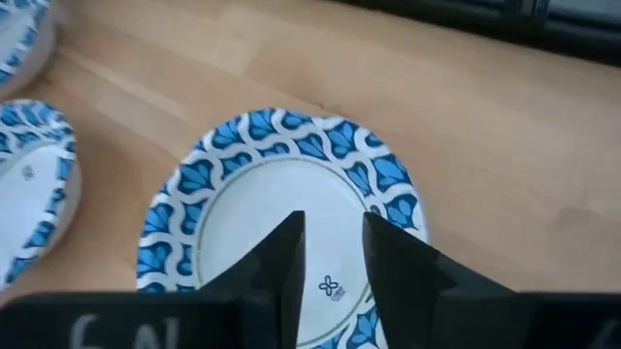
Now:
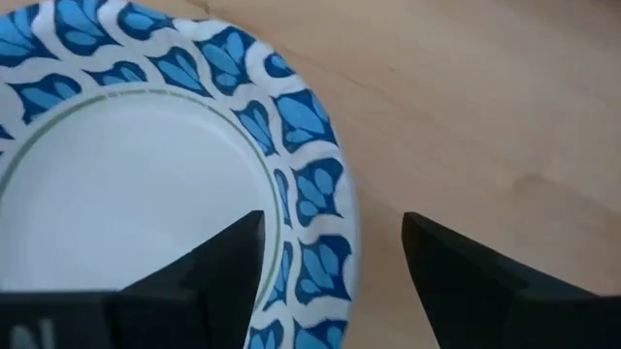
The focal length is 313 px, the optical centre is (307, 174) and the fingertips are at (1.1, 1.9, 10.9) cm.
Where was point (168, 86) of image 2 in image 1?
[301, 155]
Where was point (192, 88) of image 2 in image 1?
[317, 156]
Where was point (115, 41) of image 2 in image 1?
[277, 132]
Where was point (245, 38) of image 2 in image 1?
[353, 125]
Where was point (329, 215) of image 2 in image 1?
[409, 228]
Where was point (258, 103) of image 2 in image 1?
[361, 163]
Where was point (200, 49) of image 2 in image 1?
[326, 134]
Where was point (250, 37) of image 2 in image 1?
[356, 125]
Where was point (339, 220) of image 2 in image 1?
[415, 231]
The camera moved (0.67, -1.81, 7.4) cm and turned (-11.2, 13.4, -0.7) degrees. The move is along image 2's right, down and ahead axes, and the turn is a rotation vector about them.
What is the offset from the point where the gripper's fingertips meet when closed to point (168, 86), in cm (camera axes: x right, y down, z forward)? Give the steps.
Match in image 1: (301, 155)
Lens distortion: small
Corrected for the turn = (301, 155) rotated by (11.2, -13.4, 0.7) degrees = (225, 89)
Parallax in x = 225 − 168 = 57 px
Pixels from centre = 225 − 307 = -82 px
Depth = (focal length × move right − pixels from centre × move ahead) ÷ parallax = (313 × 0.67 − (-82) × 7.4) ÷ 57 = (209.71 − (-606.8)) ÷ 57 = 816.51 ÷ 57 = 14.3 cm
Right of the camera = (x − centre x) × depth ÷ focal length = (168 − 307) × 14.3 ÷ 313 = -6.4 cm
Down from the camera = (y − centre y) × depth ÷ focal length = (86 − 174) × 14.3 ÷ 313 = -4.0 cm
From the fingertips = (right, down, depth) − fingertips = (-6.4, -4.0, 14.3) − (1.1, 1.9, 10.9) = (-7.5, -5.9, 3.4) cm
Is that point where the fingertips would close? no
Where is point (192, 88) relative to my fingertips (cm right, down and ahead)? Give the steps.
Match in image 1: (317, 156)
Lens distortion: small
Corrected for the turn = (317, 156) rotated by (11.2, -13.4, 0.7) degrees = (242, 91)
Parallax in x = 242 − 192 = 50 px
Pixels from centre = 242 − 307 = -65 px
Depth = (focal length × move right − pixels from centre × move ahead) ÷ parallax = (313 × 0.67 − (-65) × 7.4) ÷ 50 = (209.71 − (-481)) ÷ 50 = 690.71 ÷ 50 = 13.8 cm
Right of the camera = (x − centre x) × depth ÷ focal length = (192 − 307) × 13.8 ÷ 313 = -5.1 cm
Down from the camera = (y − centre y) × depth ÷ focal length = (88 − 174) × 13.8 ÷ 313 = -3.8 cm
From the fingertips = (right, down, depth) − fingertips = (-5.1, -3.8, 13.8) − (1.1, 1.9, 10.9) = (-6.2, -5.7, 2.9) cm
Is that point where the fingertips would close? no
